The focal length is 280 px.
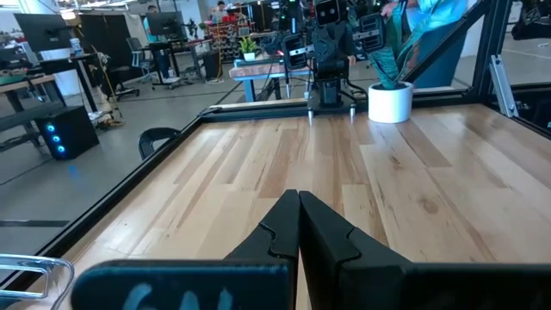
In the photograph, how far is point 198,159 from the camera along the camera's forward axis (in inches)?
21.66

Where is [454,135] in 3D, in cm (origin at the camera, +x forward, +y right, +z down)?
(50.1, 32.0, -4.0)

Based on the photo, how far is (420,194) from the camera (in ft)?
1.21

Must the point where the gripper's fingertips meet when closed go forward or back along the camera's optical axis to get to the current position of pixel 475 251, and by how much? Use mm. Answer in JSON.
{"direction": "forward", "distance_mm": 169}

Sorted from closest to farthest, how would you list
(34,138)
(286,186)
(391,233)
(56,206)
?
(391,233) → (286,186) → (56,206) → (34,138)

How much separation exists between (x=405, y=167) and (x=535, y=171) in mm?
164

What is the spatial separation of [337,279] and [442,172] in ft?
1.35

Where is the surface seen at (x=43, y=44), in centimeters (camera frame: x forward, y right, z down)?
(283.5, -240.7, -116.4)

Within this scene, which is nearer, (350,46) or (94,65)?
(350,46)

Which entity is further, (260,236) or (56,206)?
(56,206)

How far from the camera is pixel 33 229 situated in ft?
5.84

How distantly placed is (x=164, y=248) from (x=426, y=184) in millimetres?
356

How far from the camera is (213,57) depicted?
4126 mm

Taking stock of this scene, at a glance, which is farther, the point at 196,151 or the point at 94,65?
the point at 94,65

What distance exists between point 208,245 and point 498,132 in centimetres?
52.1

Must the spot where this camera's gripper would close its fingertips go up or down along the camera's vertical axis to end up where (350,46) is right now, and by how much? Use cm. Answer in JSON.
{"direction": "up", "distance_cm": 23.8}

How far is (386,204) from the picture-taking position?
360 mm

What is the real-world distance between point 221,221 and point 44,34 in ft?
12.02

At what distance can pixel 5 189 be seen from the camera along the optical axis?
7.708 feet

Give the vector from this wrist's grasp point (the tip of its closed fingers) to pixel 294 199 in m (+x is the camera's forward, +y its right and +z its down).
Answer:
(-0.012, -0.004, -0.005)

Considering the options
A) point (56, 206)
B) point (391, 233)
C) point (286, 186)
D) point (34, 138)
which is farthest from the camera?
point (34, 138)

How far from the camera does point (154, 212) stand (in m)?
0.41

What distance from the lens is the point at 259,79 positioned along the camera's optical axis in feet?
7.45

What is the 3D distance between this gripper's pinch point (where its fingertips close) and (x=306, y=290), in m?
0.19

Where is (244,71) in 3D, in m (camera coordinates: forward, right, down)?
(2.117, -0.255, -0.658)

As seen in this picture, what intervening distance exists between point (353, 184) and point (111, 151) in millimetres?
2950

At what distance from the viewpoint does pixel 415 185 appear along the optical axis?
0.39 metres
